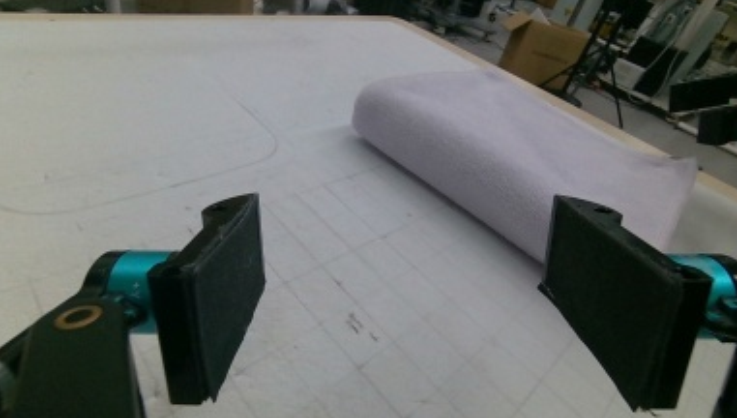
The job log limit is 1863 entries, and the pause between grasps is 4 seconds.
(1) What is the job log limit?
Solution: 1863 entries
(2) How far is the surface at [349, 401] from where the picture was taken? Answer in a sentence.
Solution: Relative to the camera, the surface at [349, 401] sits at a depth of 14.5 centimeters.
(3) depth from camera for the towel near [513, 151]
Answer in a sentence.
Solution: The range from the camera to the towel near [513, 151] is 23.9 centimeters.
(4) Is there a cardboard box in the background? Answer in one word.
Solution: Yes
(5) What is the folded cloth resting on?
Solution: The folded cloth is on a white table.
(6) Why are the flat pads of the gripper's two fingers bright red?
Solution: They aren't red; they're black.
